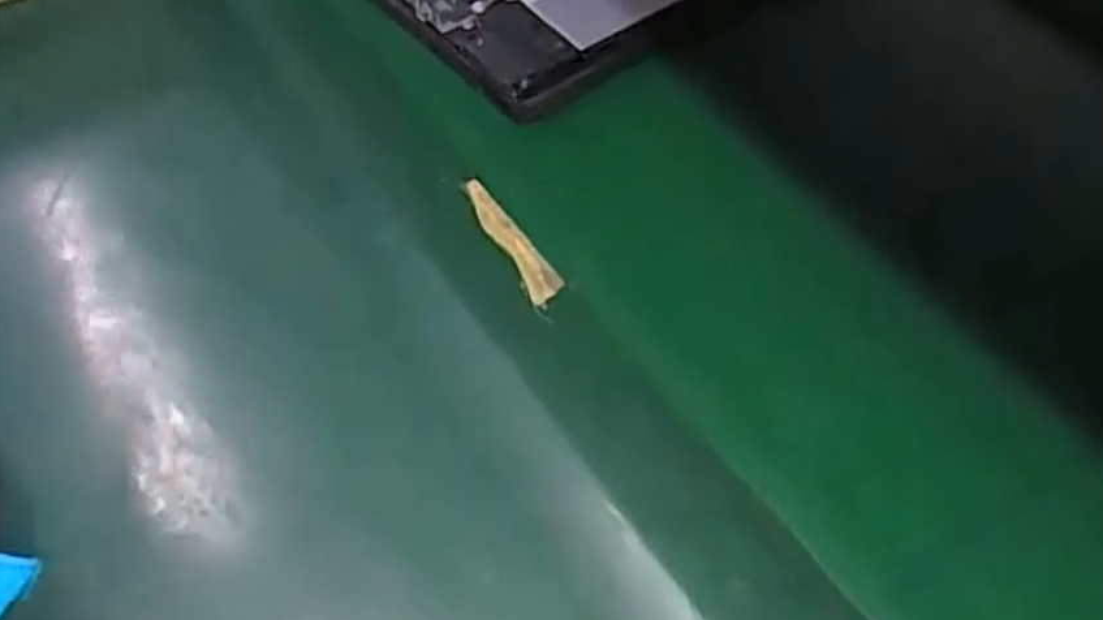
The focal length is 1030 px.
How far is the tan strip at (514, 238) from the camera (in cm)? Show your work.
Endpoints: (462, 185), (555, 298)
True size ≈ 5.9 cm
Apparent size = √((555 − 462)² + (298 − 185)²) = 146 px
Depth = focal length × true size / apparent size = 1030 × 5.9 / 146 = 41.6 cm
